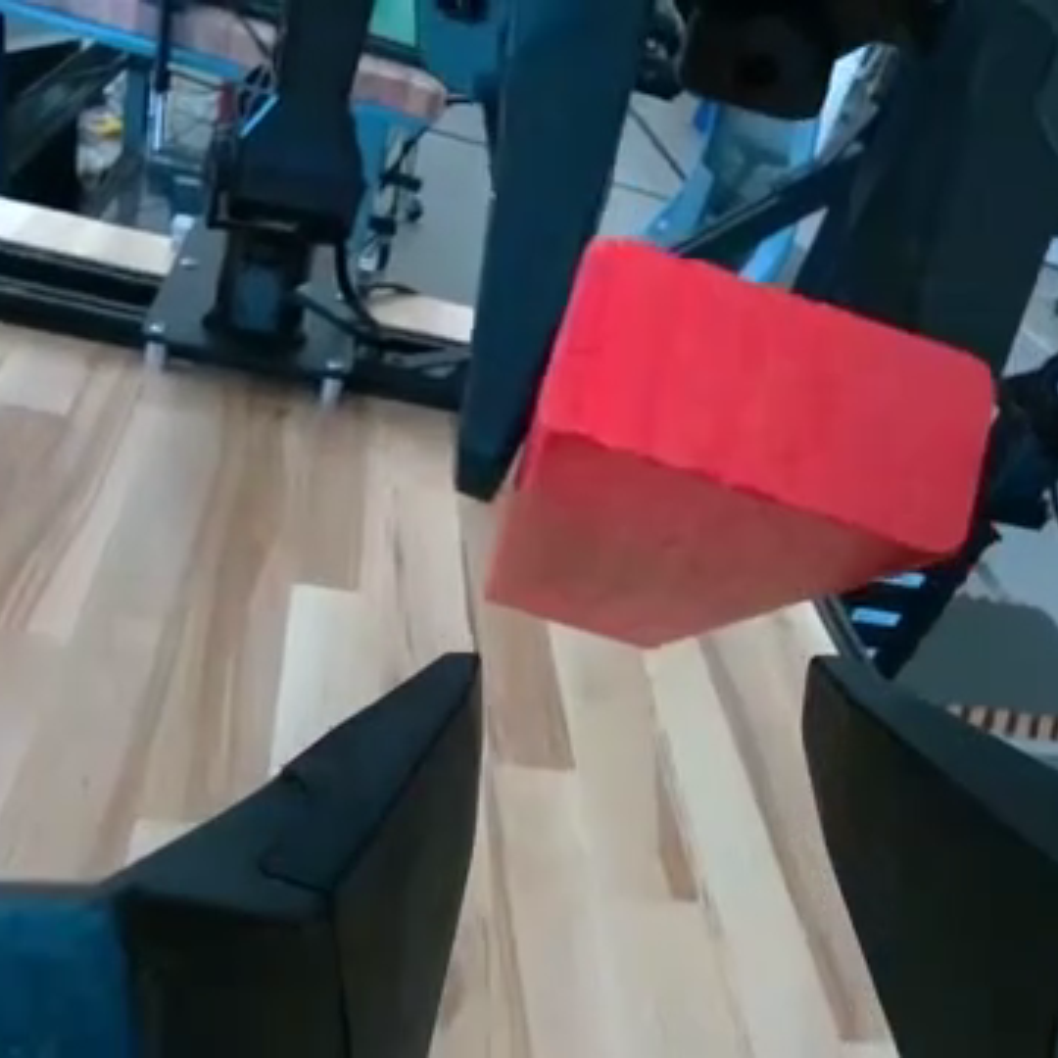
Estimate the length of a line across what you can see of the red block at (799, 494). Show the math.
Real span ≈ 3.0 cm
Endpoints: (540, 414), (958, 543)
Span in the image = √((958 − 540)² + (543 − 414)²) = 437 px
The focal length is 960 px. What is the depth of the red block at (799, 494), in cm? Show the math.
Distance = focal length × real span / span in the image = 960 × 3.0 / 437 = 6.6 cm
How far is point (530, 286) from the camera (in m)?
0.087
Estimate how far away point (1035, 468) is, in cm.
77.1
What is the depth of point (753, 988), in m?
0.368
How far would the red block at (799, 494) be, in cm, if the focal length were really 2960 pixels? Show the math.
Distance = focal length × real span / span in the image = 2960 × 3.0 / 437 = 20.3 cm
